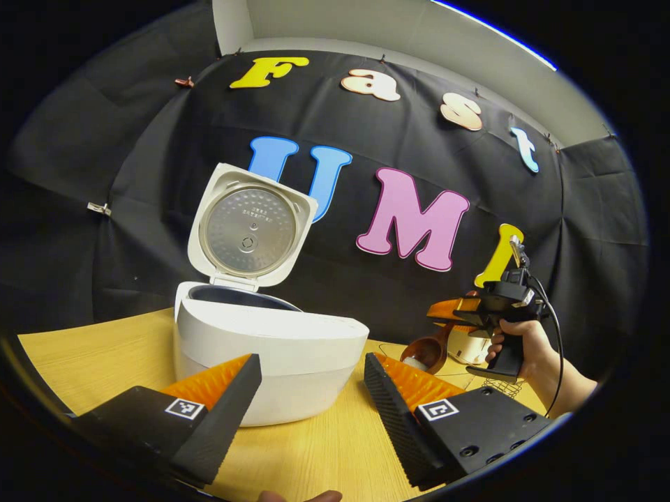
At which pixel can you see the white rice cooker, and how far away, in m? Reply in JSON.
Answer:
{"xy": [269, 355], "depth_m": 0.169}

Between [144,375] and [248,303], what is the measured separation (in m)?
0.259

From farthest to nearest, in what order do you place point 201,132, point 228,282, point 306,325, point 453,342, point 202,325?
point 453,342 → point 201,132 → point 228,282 → point 306,325 → point 202,325

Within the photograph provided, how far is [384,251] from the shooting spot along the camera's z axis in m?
0.687

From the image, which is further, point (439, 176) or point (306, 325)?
point (439, 176)

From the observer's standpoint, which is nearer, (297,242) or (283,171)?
(297,242)

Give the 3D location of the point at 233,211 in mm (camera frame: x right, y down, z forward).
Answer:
(-192, -87, 389)

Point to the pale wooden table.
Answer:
[98, 355]

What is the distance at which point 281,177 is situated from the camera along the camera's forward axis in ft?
2.152

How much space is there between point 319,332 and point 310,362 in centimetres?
3.7

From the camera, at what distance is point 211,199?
35.8 cm

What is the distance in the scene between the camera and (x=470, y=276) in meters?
0.695

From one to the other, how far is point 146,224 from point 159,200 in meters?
0.108

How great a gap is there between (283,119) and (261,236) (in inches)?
20.92

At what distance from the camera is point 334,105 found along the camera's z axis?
660 millimetres

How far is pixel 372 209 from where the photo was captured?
67.4cm

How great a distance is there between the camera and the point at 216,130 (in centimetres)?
61.0

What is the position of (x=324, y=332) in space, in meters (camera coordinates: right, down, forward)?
(-0.010, 0.095, 0.217)

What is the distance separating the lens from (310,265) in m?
0.697
